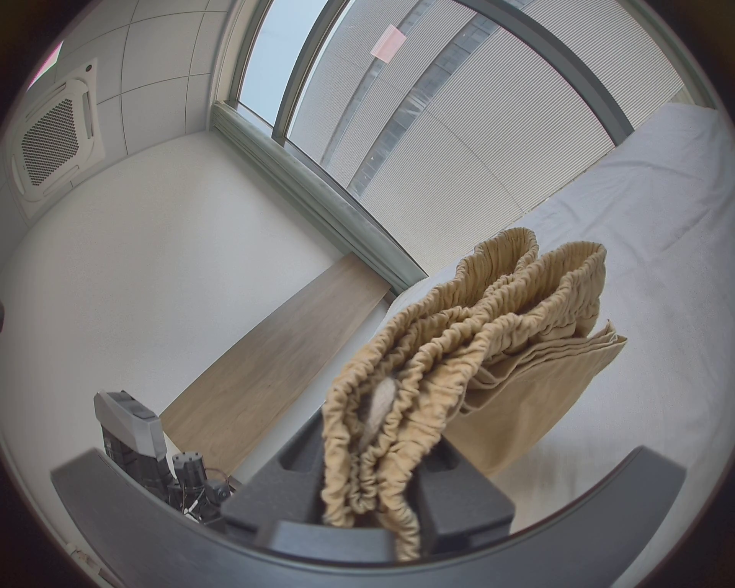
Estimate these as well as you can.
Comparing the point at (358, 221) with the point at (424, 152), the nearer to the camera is the point at (424, 152).
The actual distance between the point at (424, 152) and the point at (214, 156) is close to 6 feet.
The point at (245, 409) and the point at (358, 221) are 4 feet apart.
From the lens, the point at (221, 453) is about 2 feet away.
